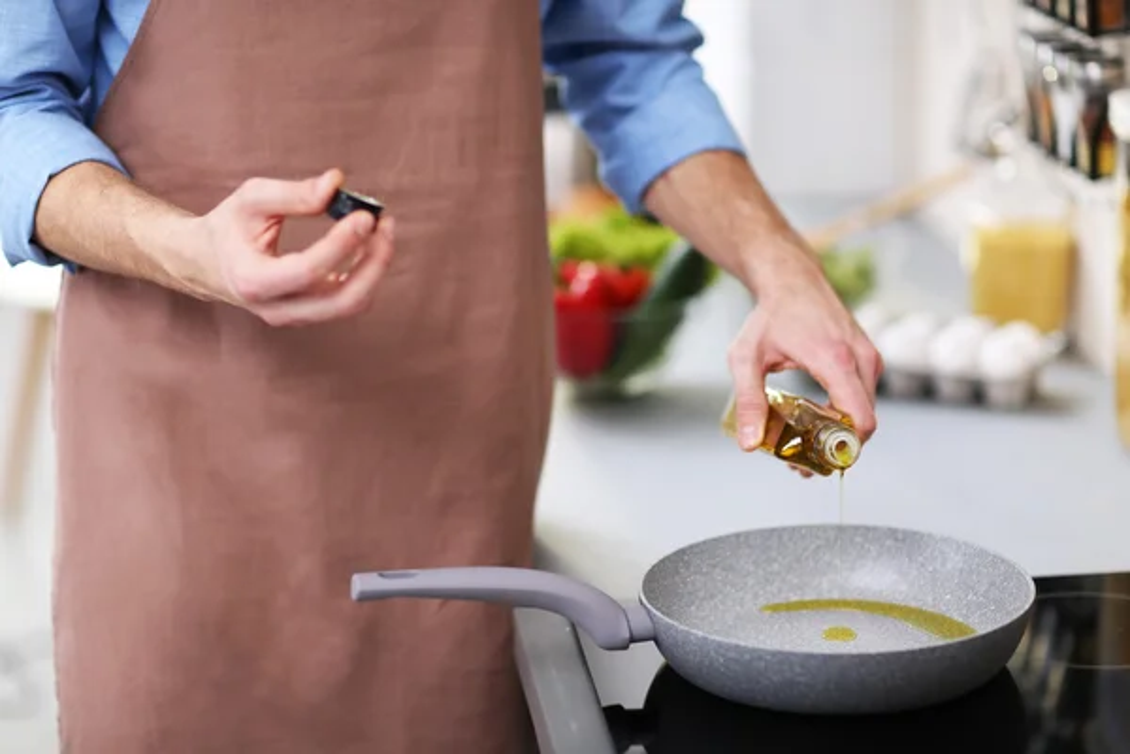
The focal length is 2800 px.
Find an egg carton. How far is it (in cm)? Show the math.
Location: (967, 376)
Edges: (884, 360), (1053, 360)
Size in pixels = 1053 − 884 = 169 px
Physical size ≈ 16.3 cm
Depth = focal length × physical size ÷ size in pixels = 2800 × 16.3 ÷ 169 = 270.1 cm
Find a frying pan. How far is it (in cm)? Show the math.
Location: (782, 643)
Edges: (353, 592), (1025, 626)
Size in pixels = √((1025 − 353)² + (626 − 592)²) = 673 px
Physical size ≈ 42.7 cm
Depth = focal length × physical size ÷ size in pixels = 2800 × 42.7 ÷ 673 = 177.7 cm
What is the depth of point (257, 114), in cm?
194.6
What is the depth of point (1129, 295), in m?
2.438
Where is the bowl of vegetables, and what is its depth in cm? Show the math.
Location: (620, 300)
Edges: (601, 398), (635, 217)
Size in pixels = √((635 − 601)² + (398 − 217)²) = 184 px
Physical size ≈ 18.7 cm
Depth = focal length × physical size ÷ size in pixels = 2800 × 18.7 ÷ 184 = 284.6 cm
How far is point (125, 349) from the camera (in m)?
1.963
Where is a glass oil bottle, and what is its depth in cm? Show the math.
Location: (803, 434)
Edges: (727, 406), (857, 453)
Size in pixels = √((857 − 727)² + (453 − 406)²) = 138 px
Physical size ≈ 9.2 cm
Depth = focal length × physical size ÷ size in pixels = 2800 × 9.2 ÷ 138 = 186.7 cm
